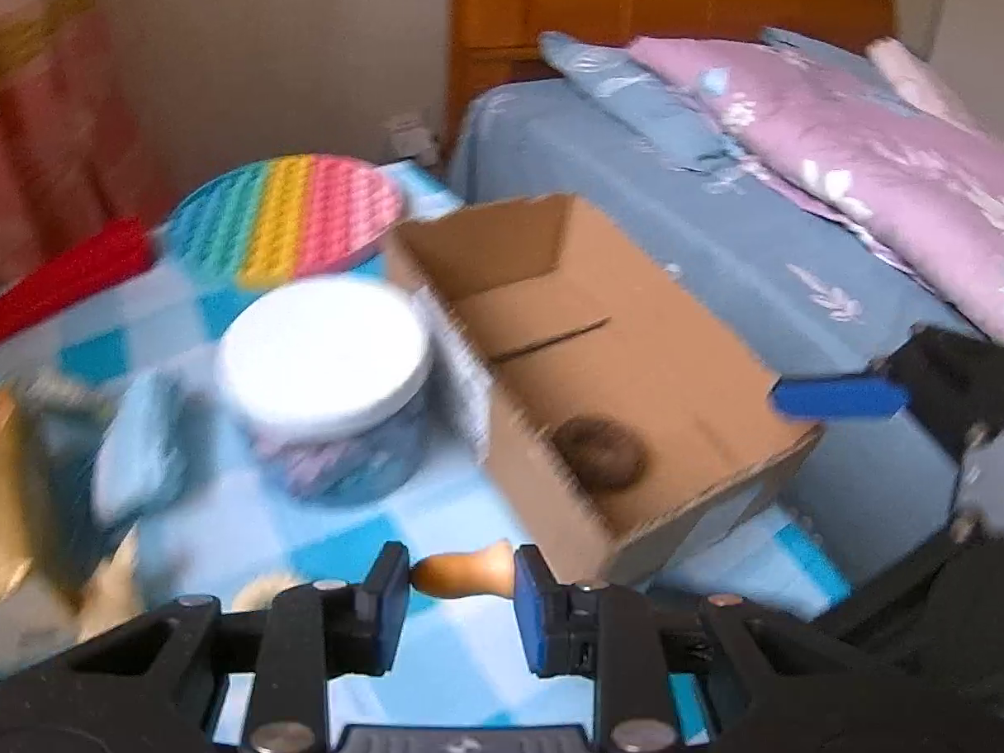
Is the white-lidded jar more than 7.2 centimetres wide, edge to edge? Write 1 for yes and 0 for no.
1
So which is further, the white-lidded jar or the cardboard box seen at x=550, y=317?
cardboard box
